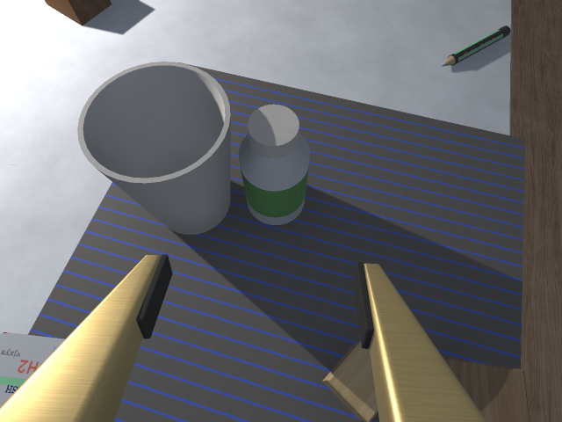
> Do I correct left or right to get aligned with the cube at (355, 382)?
right
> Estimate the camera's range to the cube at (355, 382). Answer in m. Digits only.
0.218
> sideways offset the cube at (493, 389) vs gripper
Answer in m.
0.120 to the right
